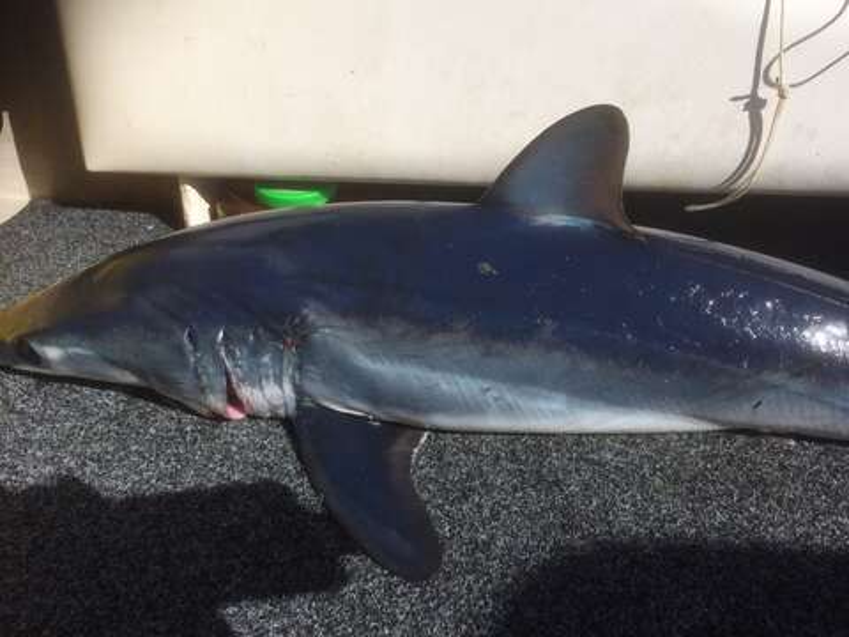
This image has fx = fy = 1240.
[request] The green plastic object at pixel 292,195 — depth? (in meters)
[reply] Roughly 1.6 m
